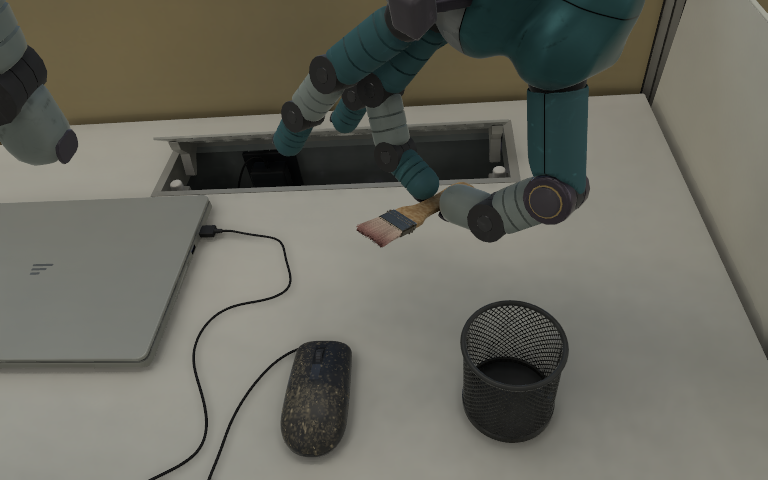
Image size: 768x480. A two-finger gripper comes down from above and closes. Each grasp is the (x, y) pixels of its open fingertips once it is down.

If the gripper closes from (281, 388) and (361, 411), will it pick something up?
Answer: Yes

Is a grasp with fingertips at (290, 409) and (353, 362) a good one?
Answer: No

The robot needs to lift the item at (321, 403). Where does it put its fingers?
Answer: [[278, 398], [360, 399]]

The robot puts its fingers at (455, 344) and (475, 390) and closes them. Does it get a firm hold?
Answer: No

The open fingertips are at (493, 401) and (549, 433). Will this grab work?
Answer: No

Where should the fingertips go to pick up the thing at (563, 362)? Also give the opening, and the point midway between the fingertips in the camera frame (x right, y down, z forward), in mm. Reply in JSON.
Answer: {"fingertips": [[542, 367], [578, 373]], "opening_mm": 28, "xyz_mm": [142, 105, 458]}

